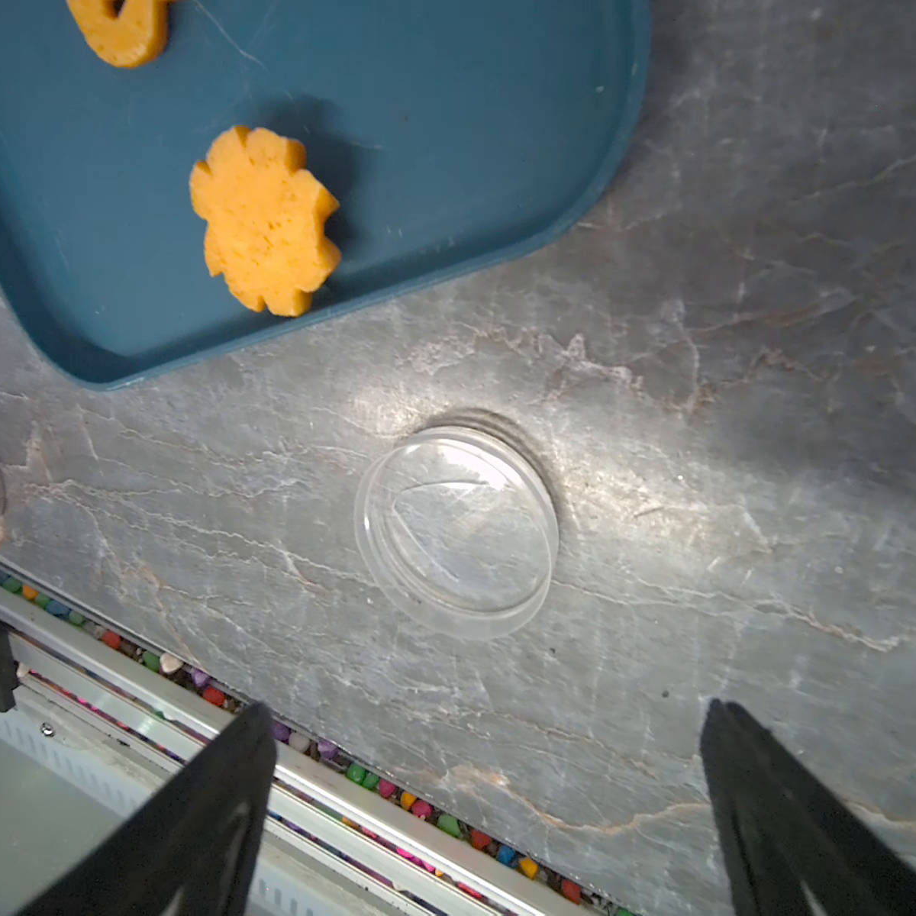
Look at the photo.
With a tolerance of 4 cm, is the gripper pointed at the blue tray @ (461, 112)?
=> Nope
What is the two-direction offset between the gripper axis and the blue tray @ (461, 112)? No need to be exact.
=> It's 1 cm left and 10 cm up.
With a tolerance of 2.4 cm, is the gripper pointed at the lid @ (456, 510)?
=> Yep
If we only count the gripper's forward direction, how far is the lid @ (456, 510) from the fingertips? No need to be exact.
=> The lid @ (456, 510): 8 cm.
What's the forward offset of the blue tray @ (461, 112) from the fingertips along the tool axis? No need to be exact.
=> Around 8 cm forward.
